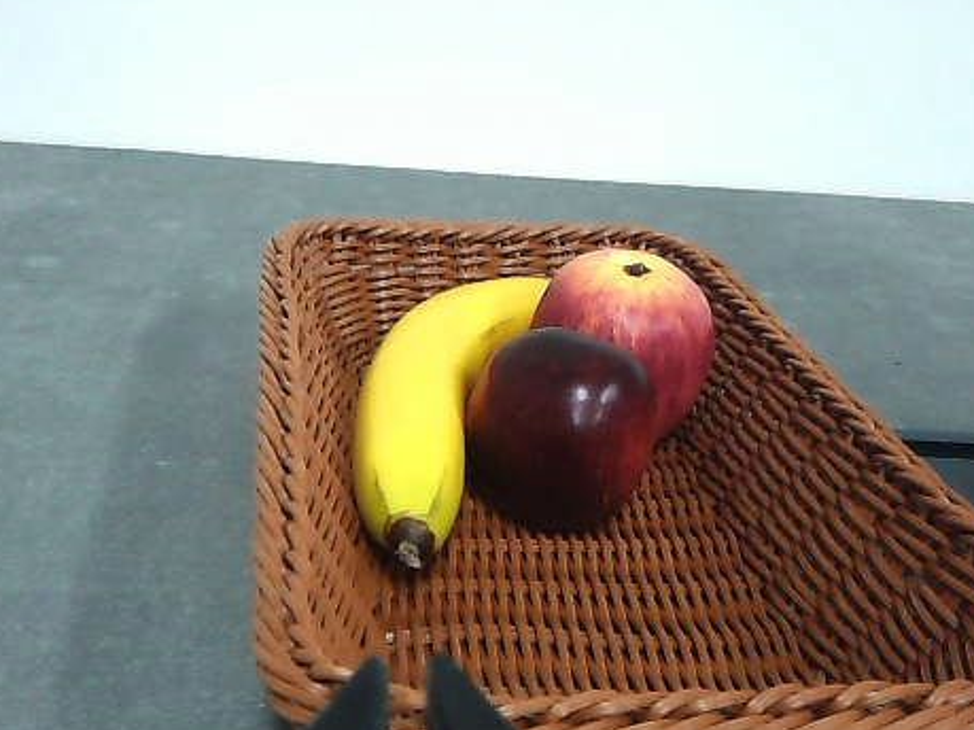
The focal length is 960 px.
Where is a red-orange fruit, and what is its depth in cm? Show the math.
Position in the image: (631, 315)
Edges: (573, 262), (699, 388)
Apparent size = √((699 − 573)² + (388 − 262)²) = 178 px
True size ≈ 6.7 cm
Depth = focal length × true size / apparent size = 960 × 6.7 / 178 = 36.1 cm
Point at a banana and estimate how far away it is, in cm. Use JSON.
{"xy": [414, 421], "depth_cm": 31.3}
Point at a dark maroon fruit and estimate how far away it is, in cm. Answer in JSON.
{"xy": [563, 427], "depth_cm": 30.3}
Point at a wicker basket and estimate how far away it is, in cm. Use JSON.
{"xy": [818, 582], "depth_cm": 29.6}
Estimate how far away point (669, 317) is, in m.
0.347
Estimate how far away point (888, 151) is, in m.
0.733
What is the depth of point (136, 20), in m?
0.656
